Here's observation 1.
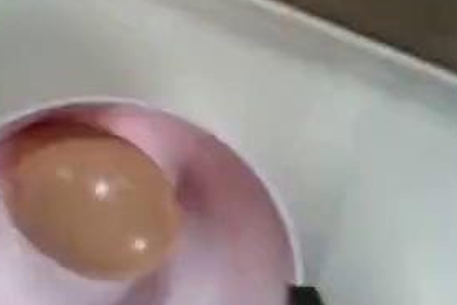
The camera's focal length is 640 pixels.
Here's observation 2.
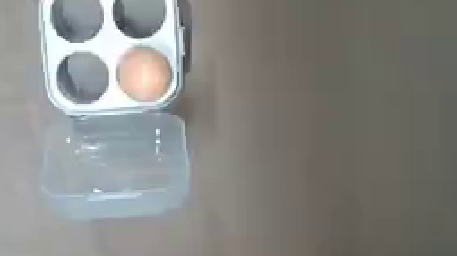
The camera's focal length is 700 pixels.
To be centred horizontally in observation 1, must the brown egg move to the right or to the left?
Right

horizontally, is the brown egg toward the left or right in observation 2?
Left

